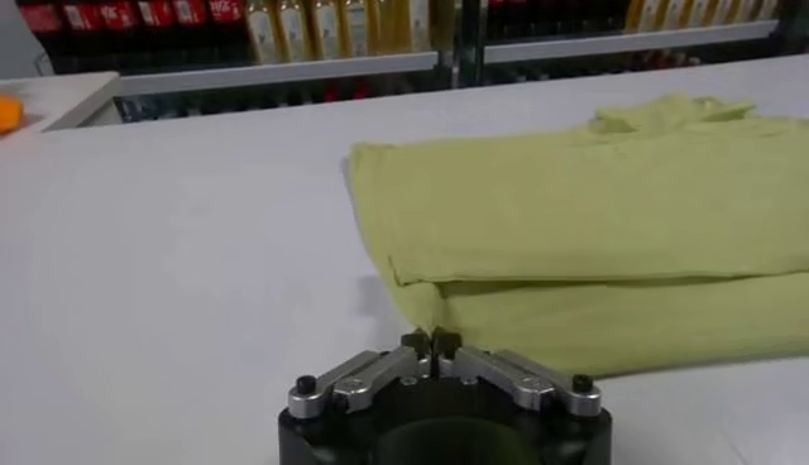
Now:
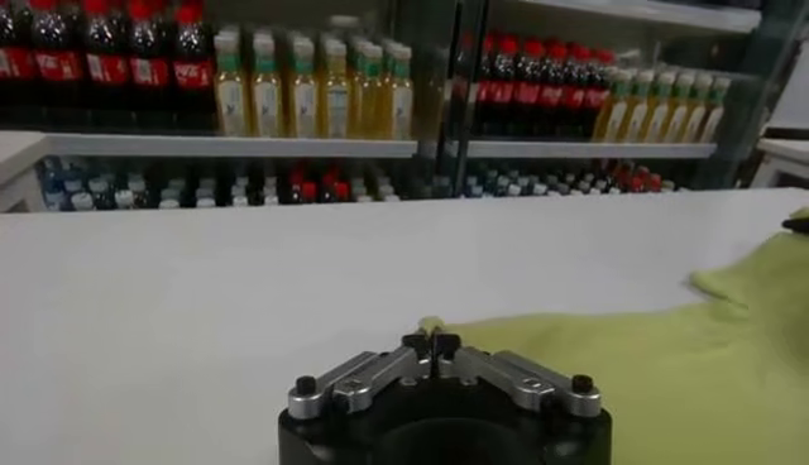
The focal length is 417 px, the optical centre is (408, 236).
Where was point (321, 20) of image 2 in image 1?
out of view
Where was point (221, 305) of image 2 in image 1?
[245, 172]
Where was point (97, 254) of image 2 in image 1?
[162, 148]
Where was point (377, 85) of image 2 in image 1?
out of view
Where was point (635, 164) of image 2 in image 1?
[684, 55]
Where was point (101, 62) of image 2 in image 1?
[150, 7]
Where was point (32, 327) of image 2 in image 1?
[127, 188]
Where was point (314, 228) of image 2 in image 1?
[318, 121]
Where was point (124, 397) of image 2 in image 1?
[183, 219]
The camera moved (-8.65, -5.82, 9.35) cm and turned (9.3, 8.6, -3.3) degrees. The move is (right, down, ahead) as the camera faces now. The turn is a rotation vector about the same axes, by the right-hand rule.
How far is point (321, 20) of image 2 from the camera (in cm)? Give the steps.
In image 1: out of view, so can't triangulate
Estimated depth ≈ 105.7 cm
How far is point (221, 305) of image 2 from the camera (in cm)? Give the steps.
In image 1: (245, 172)
Lens distortion: small
With the camera's turn undone = (245, 172) rotated by (-9.3, -8.6, 3.3) degrees = (173, 226)
Shift in y = 226 - 305 = -79 px
Pixels from centre = 226 - 236 = -10 px
Depth = (focal length · move down - pixels from centre · move ahead) / shift = (417 · (-5.82) - (-10) · 9.35) / (-79) = (-2426.94 - (-93.5)) / (-79) = -2333.44 / (-79) = 29.5 cm
